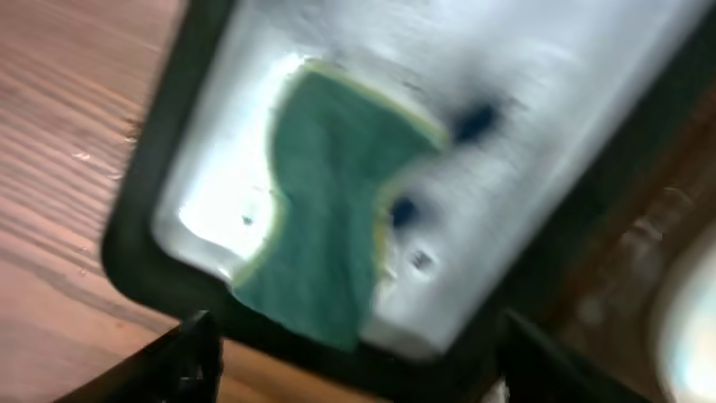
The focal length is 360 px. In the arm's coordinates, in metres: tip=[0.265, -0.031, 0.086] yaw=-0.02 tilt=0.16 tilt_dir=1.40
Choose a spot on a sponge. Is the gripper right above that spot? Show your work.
Sponge: pixel (330, 213)
Going straight down, the gripper lands at: (353, 234)
Gap right in the image ≈ -0.010 m
Gap up in the image ≈ 0.010 m
Image right, in the arm's axes = (cos(yaw), sin(yaw)) = (cos(-0.02), sin(-0.02)) = (1.000, -0.020)
Image up, in the arm's axes = (-sin(yaw), cos(yaw)) = (0.020, 1.000)
Move = gap right · image right + gap up · image up = -0.010 · (1.000, -0.020) + 0.010 · (0.020, 1.000) = (-0.010, 0.010) m
Goal = tip + move = (0.265, -0.031) + (-0.010, 0.010) = (0.255, -0.021) m
Distance to move = √((-0.010)² + 0.010²) = 0.014 m
Lined up (within 0.02 m)? 0.014 < 0.02, so yes
